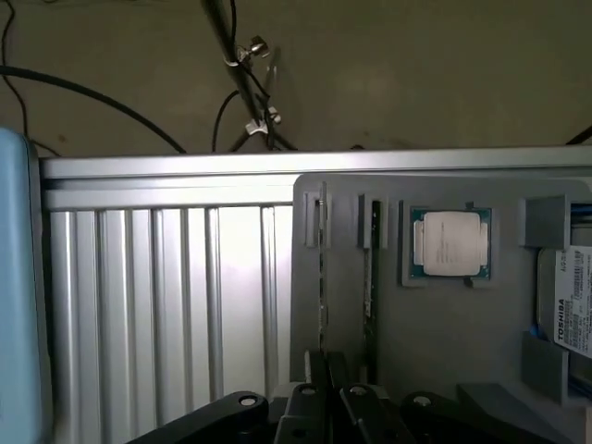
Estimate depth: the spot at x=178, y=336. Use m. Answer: 0.261
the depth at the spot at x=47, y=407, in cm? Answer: 23.3
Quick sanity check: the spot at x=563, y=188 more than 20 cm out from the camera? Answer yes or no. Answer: yes
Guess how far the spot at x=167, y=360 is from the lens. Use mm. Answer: 261
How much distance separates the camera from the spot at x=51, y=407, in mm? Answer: 237
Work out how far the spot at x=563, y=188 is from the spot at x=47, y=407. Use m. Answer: 0.376
